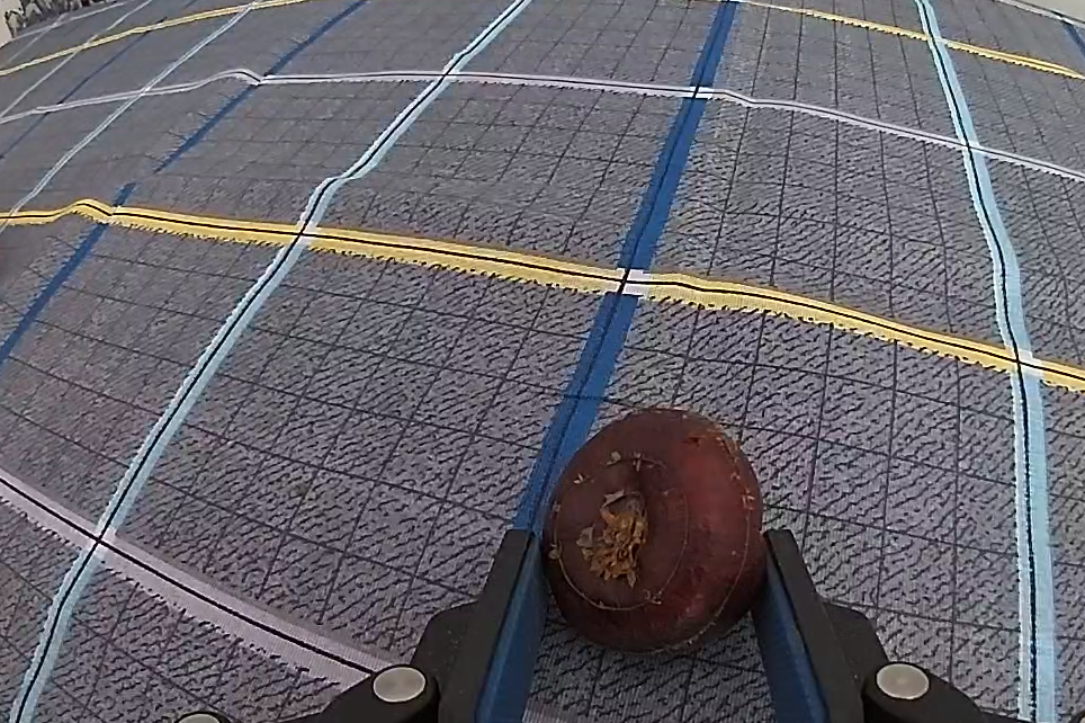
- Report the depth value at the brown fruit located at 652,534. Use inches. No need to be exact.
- 4 in
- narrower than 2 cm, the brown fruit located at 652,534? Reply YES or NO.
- NO
